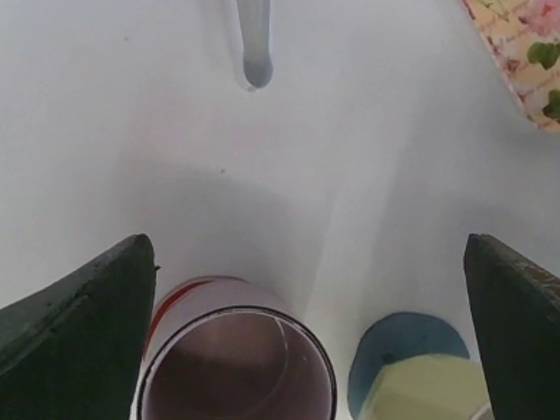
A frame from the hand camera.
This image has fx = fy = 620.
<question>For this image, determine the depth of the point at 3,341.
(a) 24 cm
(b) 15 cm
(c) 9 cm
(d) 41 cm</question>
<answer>c</answer>
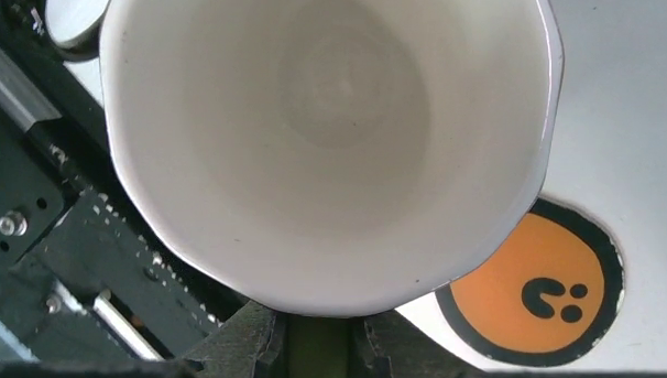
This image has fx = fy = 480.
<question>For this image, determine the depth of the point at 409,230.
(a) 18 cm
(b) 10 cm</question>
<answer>b</answer>
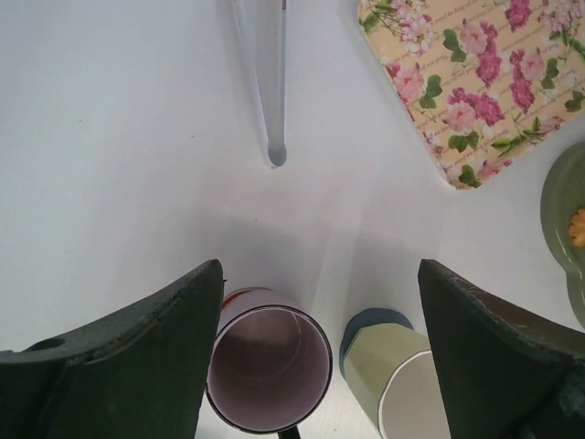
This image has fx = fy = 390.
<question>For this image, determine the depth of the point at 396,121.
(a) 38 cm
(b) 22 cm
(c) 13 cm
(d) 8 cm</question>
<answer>a</answer>
